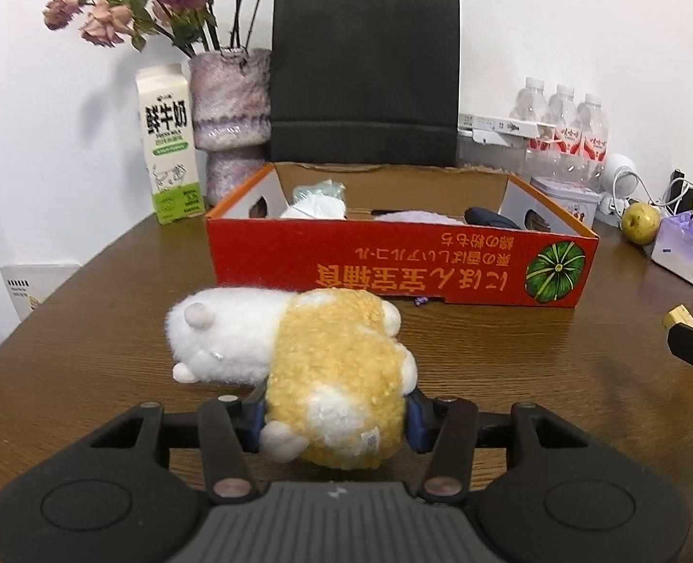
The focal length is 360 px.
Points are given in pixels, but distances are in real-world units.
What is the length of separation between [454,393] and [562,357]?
0.099m

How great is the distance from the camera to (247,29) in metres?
0.475

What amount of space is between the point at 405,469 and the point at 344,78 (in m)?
0.452

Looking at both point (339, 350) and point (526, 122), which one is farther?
point (526, 122)

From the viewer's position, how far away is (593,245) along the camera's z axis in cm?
25.3

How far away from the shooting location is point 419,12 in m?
0.368

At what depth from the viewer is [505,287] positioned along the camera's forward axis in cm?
27.9

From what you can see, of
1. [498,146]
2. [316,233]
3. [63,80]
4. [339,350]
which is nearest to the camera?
[339,350]

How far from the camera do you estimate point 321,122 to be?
45.6 cm

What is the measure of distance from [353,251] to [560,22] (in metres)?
0.593

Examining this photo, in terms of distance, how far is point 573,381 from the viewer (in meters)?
0.208

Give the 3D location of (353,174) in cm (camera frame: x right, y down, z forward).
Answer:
(1.0, -14.1, 46.3)

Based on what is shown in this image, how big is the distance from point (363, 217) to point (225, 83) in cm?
26.8

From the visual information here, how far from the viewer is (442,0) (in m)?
0.352

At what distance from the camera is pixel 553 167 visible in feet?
1.675

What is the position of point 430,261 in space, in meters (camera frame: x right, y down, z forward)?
(0.064, -0.015, 0.270)

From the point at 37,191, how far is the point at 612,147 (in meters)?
1.286

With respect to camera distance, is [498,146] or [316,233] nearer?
[316,233]

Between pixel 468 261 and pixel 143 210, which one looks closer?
pixel 468 261

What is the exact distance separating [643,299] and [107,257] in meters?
0.642

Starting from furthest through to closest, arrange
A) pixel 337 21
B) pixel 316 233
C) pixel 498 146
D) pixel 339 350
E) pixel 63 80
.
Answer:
pixel 63 80, pixel 498 146, pixel 337 21, pixel 316 233, pixel 339 350

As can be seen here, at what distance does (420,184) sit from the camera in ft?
1.520

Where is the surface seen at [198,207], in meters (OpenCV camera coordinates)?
(-0.220, -0.113, 0.498)
